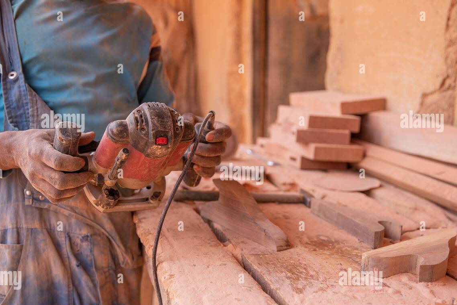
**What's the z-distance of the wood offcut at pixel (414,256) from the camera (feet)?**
about 4.7ft

